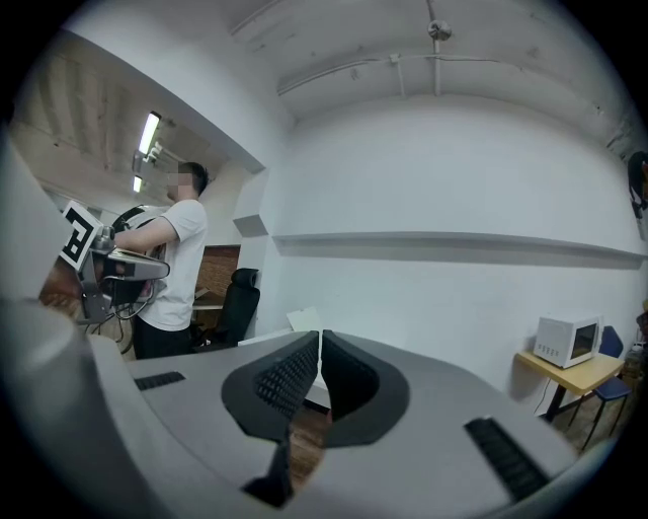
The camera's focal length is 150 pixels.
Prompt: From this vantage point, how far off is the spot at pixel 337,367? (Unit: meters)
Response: Looks like 0.084 m.

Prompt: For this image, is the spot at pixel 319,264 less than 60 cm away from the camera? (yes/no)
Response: No

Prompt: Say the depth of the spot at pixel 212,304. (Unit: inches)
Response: That's 51.0 in.

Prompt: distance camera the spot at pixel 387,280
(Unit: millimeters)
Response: Close to 1016 mm.

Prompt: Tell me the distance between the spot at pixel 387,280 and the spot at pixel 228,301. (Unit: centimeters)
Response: roughly 132.7 cm

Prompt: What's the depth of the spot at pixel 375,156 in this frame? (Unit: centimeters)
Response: That's 104.9 cm.

